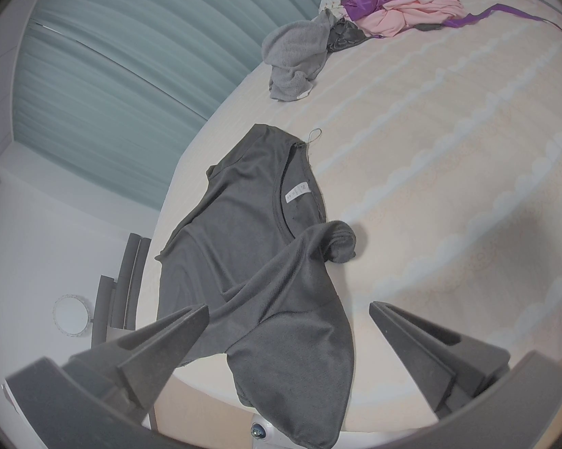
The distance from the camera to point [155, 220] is 224 cm.
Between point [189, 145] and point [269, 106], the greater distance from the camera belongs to point [189, 145].
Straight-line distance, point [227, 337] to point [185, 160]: 118 cm.
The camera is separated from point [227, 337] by 21 cm.
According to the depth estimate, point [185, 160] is 106 cm from the camera.
